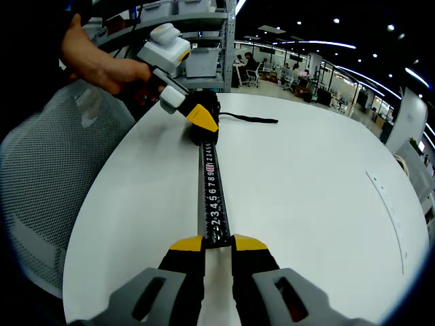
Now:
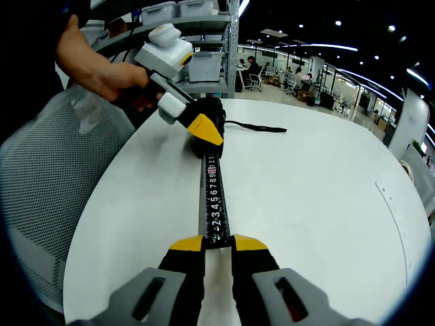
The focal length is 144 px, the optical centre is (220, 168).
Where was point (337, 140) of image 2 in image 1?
[329, 131]
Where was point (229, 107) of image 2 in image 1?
[225, 101]
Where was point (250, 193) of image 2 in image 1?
[242, 174]
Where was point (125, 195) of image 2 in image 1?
[128, 178]
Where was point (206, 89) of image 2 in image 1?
[203, 84]
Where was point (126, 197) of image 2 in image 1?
[129, 179]
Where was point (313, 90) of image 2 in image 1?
[310, 86]
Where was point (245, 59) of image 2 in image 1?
[243, 55]
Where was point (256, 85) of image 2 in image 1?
[253, 81]
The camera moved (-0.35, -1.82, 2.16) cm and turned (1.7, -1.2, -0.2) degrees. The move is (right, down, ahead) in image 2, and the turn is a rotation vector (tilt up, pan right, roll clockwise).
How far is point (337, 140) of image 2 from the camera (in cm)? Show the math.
In image 1: (329, 131)
Lens distortion: too large to triangulate
Depth by eye ≈ 32.3 cm
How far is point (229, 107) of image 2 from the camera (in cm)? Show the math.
In image 1: (225, 101)
Lens distortion: too large to triangulate
Depth by eye ≈ 42.6 cm
